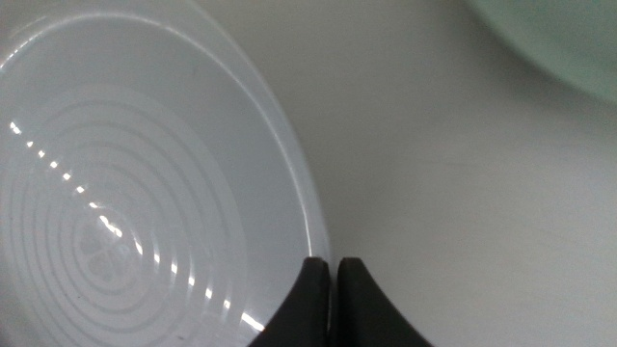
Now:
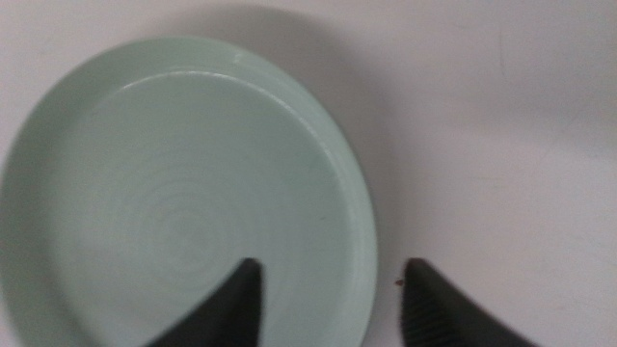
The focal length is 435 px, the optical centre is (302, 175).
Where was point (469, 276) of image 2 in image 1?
[421, 264]
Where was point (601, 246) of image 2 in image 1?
[555, 238]
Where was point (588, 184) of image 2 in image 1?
[549, 174]
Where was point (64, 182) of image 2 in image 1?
out of view
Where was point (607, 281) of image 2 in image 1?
[558, 274]
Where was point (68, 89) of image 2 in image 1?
out of view
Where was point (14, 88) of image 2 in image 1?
out of view
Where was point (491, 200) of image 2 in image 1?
[448, 187]
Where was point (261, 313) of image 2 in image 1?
on the gripper
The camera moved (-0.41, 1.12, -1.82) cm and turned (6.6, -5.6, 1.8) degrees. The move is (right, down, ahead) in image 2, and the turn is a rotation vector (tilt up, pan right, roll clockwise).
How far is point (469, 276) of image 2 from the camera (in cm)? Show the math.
Match in image 1: (421, 264)
Lens distortion: small
Without the rotation = (421, 264) rotated by (-6.6, 5.6, -1.8) degrees = (476, 317)
Disparity in y = 317 - 276 = 41 px
Pixels from centre = 317 - 175 = 142 px
Depth = (focal length * move down - pixels from centre * move ahead) / disparity = (435 * 1.12 - 142 * (-1.82)) / 41 = (487.2 - (-258.44)) / 41 = 745.64 / 41 = 18.2 cm
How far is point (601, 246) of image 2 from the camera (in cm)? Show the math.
Match in image 1: (555, 238)
Lens distortion: small
Without the rotation = (555, 238) rotated by (-6.6, 5.6, -1.8) degrees = (626, 287)
Disparity in y = 287 - 246 = 41 px
Pixels from centre = 287 - 175 = 112 px
Depth = (focal length * move down - pixels from centre * move ahead) / disparity = (435 * 1.12 - 112 * (-1.82)) / 41 = (487.2 - (-203.84)) / 41 = 691.04 / 41 = 16.9 cm
